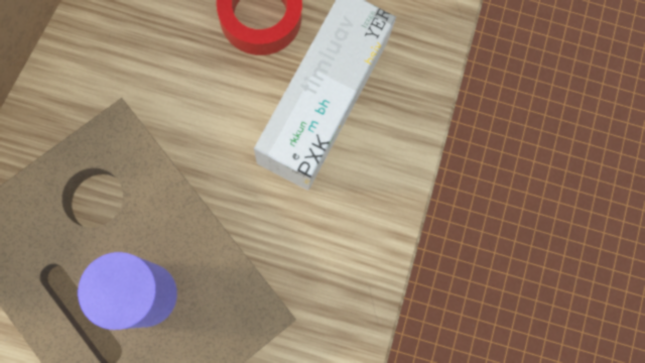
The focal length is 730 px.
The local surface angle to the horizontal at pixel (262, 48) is 90 degrees.
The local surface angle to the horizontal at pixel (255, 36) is 0 degrees.
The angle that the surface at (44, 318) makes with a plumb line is 90 degrees.
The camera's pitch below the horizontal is 79 degrees.
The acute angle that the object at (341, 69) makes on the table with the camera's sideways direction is 63 degrees.
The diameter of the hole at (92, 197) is 3.3 cm.
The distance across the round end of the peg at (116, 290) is 3.4 cm.
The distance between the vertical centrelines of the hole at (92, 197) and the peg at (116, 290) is 6.0 cm.
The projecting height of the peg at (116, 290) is 6.4 cm.
